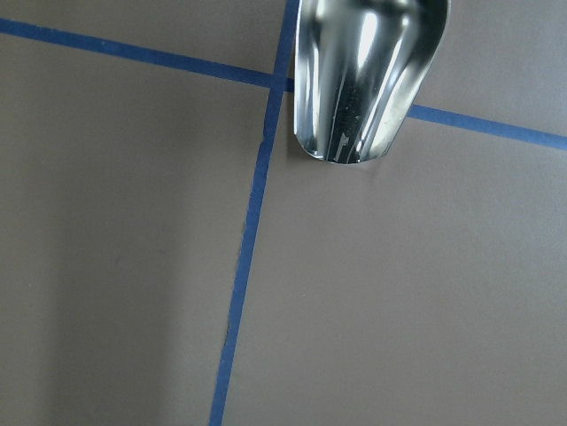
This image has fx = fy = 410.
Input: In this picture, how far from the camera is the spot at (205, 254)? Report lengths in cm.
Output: About 31.0 centimetres
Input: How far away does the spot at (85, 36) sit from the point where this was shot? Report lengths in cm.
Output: About 28.9 centimetres
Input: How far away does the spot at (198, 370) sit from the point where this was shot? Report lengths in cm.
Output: About 31.8 centimetres
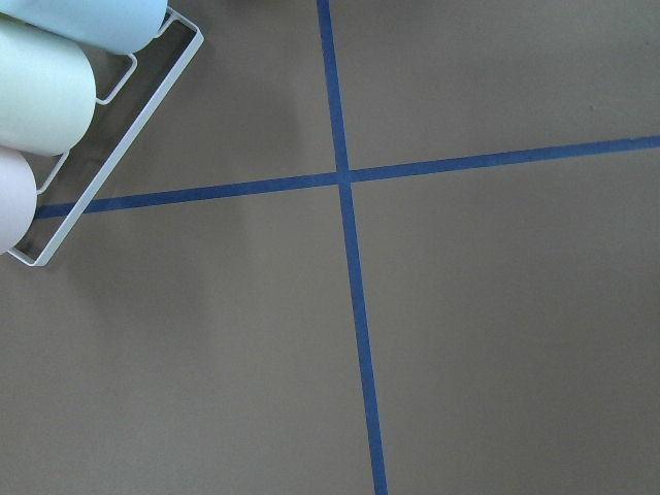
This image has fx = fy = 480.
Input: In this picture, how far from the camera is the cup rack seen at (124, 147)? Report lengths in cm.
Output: About 37.8 centimetres
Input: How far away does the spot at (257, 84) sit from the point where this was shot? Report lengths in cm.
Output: About 38.4 centimetres
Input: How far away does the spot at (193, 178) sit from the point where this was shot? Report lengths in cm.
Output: About 38.0 centimetres
